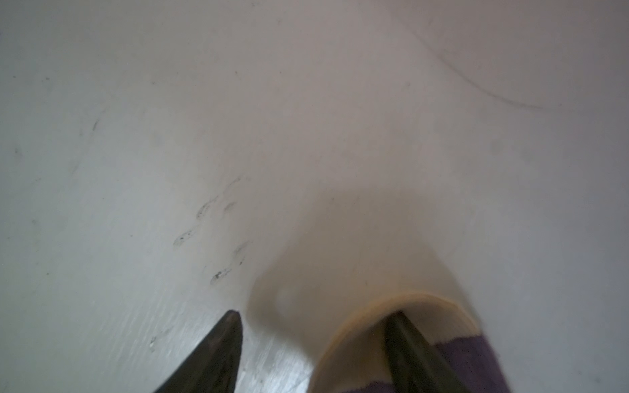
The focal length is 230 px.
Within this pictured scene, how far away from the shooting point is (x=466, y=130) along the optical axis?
101 mm

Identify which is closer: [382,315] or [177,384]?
[177,384]

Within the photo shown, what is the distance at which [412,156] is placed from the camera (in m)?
0.102

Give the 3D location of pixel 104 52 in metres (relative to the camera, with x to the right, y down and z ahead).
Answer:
(-0.108, -0.069, 0.115)

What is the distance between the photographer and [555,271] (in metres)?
0.095

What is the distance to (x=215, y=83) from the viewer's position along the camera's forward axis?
110mm

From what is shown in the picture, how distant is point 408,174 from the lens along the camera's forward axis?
3.99 inches

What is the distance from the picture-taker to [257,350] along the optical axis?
4.05 inches

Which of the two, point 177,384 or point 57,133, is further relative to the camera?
point 57,133

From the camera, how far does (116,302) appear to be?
10.8 centimetres

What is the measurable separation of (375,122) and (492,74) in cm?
5.6

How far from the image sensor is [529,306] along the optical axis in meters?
0.095

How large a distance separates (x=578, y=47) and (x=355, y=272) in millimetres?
137

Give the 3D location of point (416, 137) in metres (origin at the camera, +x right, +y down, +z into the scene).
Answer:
(0.046, -0.025, 0.102)

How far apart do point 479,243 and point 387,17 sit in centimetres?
10.5

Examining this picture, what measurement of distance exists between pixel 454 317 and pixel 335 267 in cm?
5.4

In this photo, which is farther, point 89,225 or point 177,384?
point 89,225

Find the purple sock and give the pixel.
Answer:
(463, 364)
